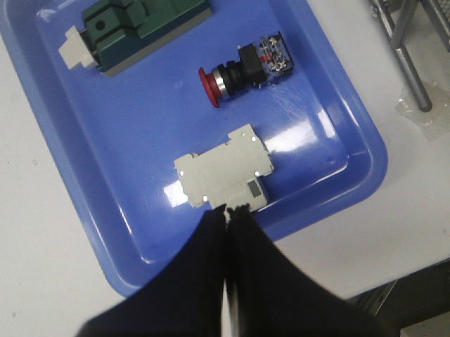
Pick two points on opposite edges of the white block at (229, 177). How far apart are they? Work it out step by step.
Real size ≈ 7.7 cm
Endpoints: (188, 199), (270, 157)
Size in the image = √((270 − 188)² + (199 − 157)²) = 92 px
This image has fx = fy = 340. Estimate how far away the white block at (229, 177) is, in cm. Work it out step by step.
Depth = focal length × real size ÷ size in the image = 340 × 7.7 ÷ 92 = 28.5 cm
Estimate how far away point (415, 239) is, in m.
0.290
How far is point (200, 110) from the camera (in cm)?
32.7
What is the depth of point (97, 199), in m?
0.320
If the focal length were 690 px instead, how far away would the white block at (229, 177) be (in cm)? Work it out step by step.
Depth = focal length × real size ÷ size in the image = 690 × 7.7 ÷ 92 = 57.8 cm
